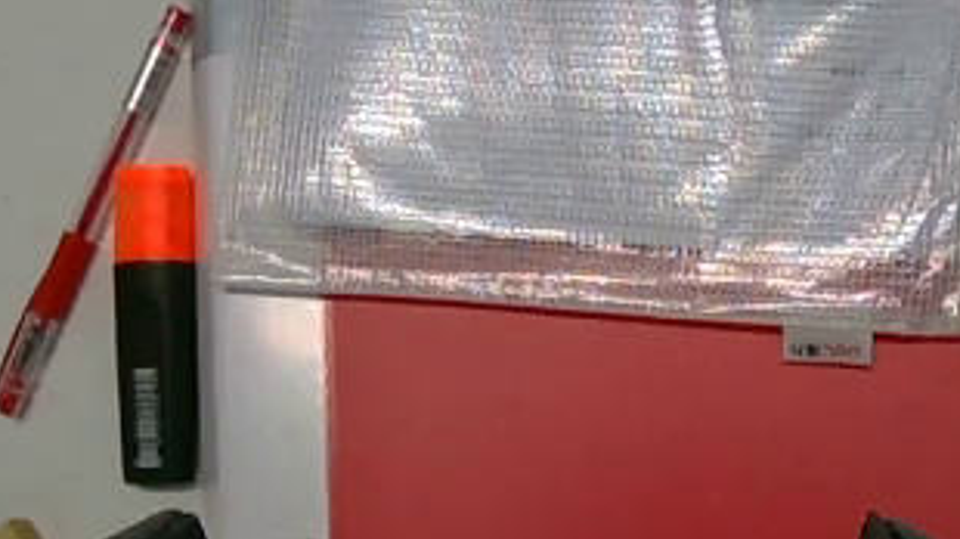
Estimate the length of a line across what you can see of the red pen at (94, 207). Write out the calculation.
Physical size ≈ 15.0 cm
Edges: (2, 409), (185, 9)
Size in pixels = √((185 − 2)² + (409 − 9)²) = 440 px
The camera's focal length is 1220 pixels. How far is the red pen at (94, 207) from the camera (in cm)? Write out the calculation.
Distance from the camera = focal length × physical size ÷ size in pixels = 1220 × 15.0 ÷ 440 = 41.6 cm
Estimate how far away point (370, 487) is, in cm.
37.6
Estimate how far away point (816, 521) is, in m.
0.36
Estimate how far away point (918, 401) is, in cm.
36.2
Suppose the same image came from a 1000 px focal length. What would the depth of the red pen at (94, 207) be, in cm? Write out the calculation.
Distance from the camera = focal length × physical size ÷ size in pixels = 1000 × 15.0 ÷ 440 = 34.1 cm
